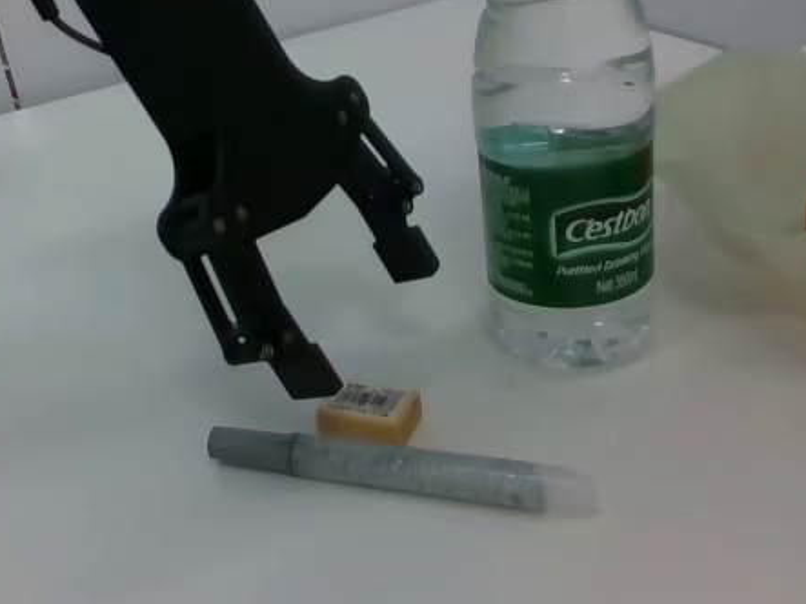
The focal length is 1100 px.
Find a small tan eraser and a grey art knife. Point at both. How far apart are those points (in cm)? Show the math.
Small tan eraser: at (370, 410), depth ~ 38.9 cm
Grey art knife: at (397, 464), depth ~ 36.5 cm
Difference in the image plane ~ 1.6 cm
Depth difference = 38.9 - 36.5 = 2.4 cm
Total distance = sqrt(difference in the image plane**2 + depth difference**2) = sqrt(1.6**2 + 2.4**2) = 2.9 cm
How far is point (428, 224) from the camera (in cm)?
54.8
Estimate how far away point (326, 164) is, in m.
0.353
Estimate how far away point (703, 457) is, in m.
0.360
